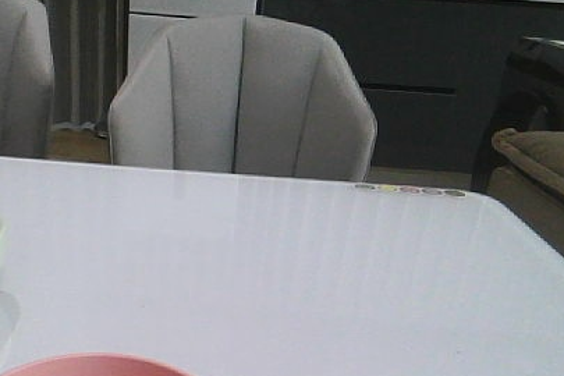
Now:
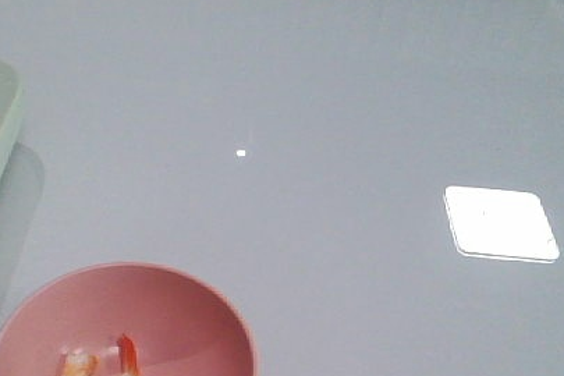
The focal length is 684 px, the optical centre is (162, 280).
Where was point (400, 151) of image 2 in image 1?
[369, 305]
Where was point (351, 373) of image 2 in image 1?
out of view
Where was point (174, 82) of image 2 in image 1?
[151, 251]
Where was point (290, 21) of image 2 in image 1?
[257, 213]
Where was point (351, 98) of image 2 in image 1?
[318, 266]
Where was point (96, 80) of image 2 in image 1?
[77, 246]
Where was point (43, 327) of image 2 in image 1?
out of view
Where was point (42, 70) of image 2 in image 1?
[26, 238]
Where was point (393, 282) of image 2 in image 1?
out of view
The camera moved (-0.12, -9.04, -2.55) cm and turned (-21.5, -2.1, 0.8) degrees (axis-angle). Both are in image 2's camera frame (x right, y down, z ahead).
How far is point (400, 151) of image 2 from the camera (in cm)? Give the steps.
In image 1: (369, 305)
Lens distortion: small
Without the rotation = (369, 305) rotated by (21.5, 2.1, -0.8) degrees = (409, 34)
Disparity in y = 34 − 151 = -117 px
Pixels from centre = 34 − 280 = -246 px
Depth = (focal length × move down − pixels from centre × move ahead) / disparity = (684 × (-9.04) − (-246) × (-2.55)) / (-117) = (-6183.36 − 627.3) / (-117) = -6810.66 / (-117) = 58.2 cm
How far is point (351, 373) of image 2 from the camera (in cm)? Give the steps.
In image 1: out of view, so can't triangulate
Depth by eye ≈ 41.9 cm
